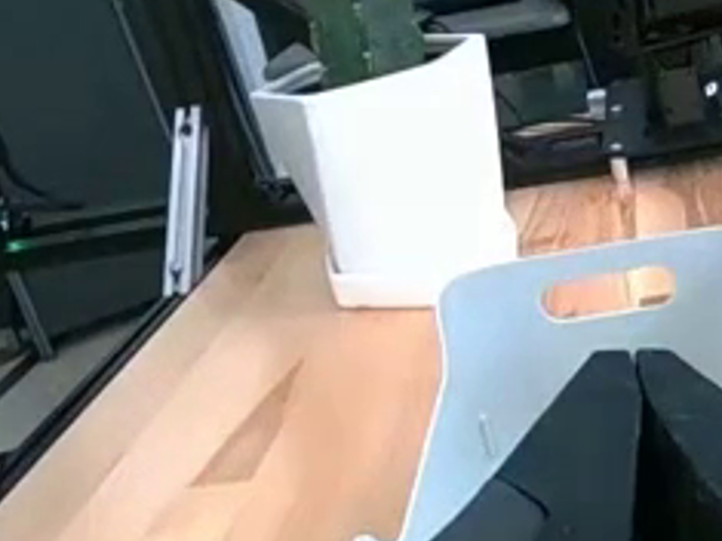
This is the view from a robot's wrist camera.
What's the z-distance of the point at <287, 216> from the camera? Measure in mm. 810 mm
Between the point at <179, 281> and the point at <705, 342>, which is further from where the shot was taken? the point at <179, 281>
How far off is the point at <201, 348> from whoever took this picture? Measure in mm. 625 mm
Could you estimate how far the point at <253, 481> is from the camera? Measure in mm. 472 mm
